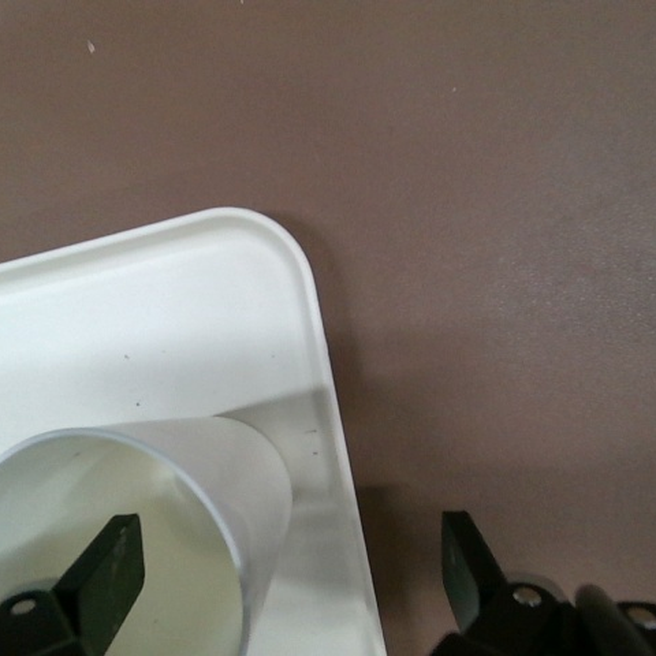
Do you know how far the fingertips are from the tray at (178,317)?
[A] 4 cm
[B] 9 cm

B

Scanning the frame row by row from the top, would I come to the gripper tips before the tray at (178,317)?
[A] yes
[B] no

B

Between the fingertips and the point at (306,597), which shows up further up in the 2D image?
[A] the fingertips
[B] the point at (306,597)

A

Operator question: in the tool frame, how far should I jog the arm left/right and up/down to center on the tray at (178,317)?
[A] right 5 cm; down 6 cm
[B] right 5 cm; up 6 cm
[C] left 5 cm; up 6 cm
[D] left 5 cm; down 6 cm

C

